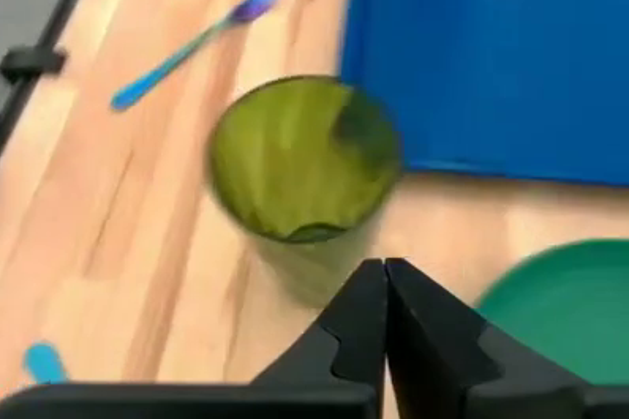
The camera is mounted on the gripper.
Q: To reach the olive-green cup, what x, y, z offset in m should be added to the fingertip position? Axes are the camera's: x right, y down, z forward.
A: -0.024, -0.039, 0.166
